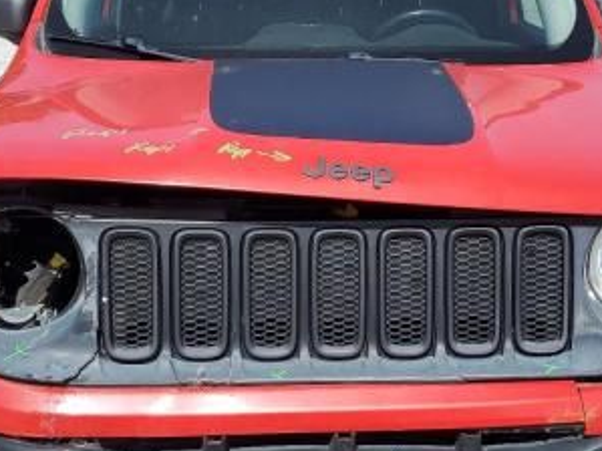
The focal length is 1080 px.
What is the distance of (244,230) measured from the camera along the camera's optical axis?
2.24 meters

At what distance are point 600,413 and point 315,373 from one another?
1.95 ft

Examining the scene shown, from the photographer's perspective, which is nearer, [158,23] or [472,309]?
[472,309]

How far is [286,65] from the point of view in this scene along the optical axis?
2.98m

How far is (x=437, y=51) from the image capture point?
3274mm

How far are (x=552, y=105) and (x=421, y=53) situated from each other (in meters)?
0.63

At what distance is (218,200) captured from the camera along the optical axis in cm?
224

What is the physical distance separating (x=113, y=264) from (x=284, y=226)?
364 mm

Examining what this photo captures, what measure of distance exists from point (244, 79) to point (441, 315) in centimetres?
90

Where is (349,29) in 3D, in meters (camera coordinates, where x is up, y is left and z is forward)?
(0.62, -0.15, 3.41)

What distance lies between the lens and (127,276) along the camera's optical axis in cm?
224

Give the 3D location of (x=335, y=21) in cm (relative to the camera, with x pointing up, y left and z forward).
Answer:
(65, -11, 344)

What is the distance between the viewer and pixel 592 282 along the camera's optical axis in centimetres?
231

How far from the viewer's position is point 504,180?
225cm

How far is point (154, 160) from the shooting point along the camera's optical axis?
7.33 ft

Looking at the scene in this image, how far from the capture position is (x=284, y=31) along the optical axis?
3373 mm

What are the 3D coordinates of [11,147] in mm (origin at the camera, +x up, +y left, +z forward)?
(167, 623, 2331)

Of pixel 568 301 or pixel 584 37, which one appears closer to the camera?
pixel 568 301

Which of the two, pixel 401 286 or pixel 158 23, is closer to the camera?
pixel 401 286

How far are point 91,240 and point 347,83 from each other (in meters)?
0.84

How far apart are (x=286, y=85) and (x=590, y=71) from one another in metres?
0.99
